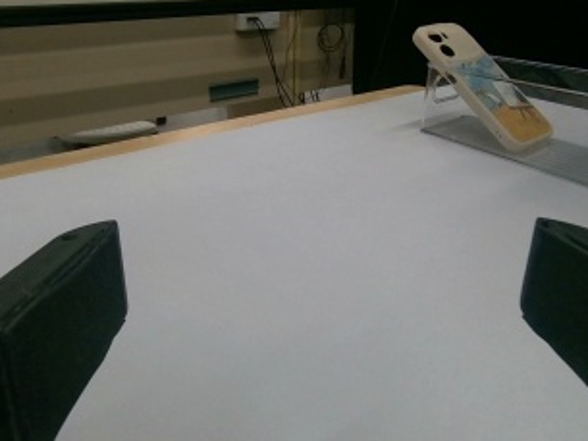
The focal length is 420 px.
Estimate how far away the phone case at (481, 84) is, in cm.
44.4
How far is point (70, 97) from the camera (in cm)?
131.8
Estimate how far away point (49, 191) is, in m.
0.34
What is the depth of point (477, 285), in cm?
23.6
